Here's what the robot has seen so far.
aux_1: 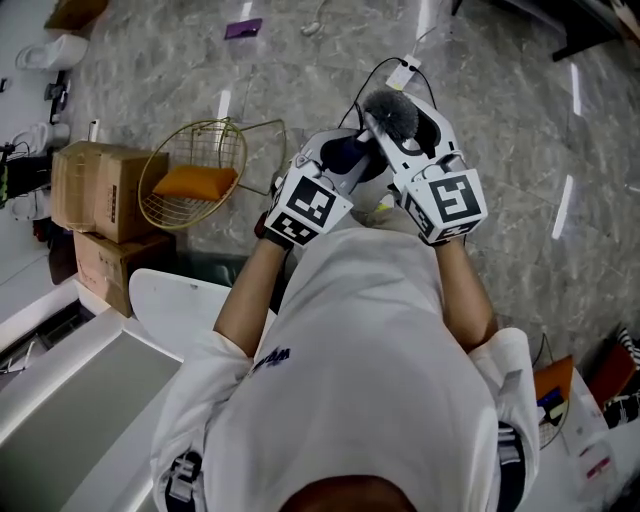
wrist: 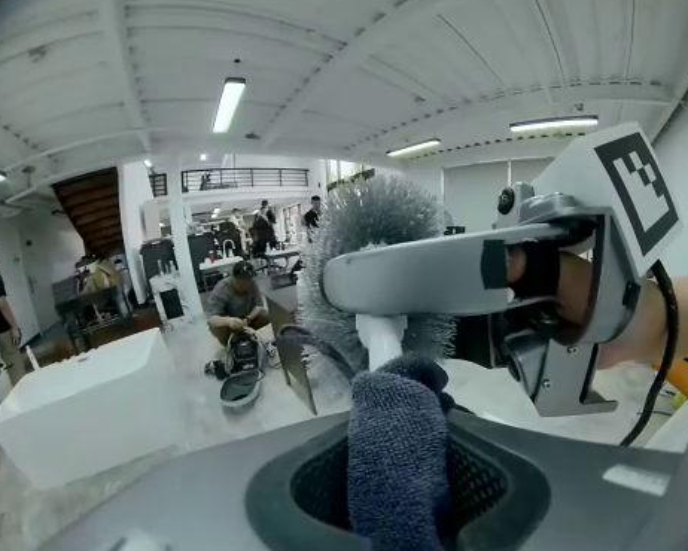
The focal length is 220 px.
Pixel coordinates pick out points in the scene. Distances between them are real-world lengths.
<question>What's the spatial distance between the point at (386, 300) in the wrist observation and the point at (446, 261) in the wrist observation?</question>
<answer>Approximately 1.4 inches.</answer>
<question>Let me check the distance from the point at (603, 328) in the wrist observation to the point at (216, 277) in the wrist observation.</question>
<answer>Approximately 176.6 inches.</answer>
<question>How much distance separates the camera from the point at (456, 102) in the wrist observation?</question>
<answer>Approximately 106.3 inches.</answer>
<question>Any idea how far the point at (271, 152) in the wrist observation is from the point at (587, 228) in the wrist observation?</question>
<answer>Approximately 187.5 inches.</answer>
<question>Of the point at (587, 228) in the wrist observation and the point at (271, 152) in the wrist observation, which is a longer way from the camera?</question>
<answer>The point at (271, 152) in the wrist observation.</answer>
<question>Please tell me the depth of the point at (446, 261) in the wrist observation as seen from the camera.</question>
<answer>Approximately 3.8 inches.</answer>
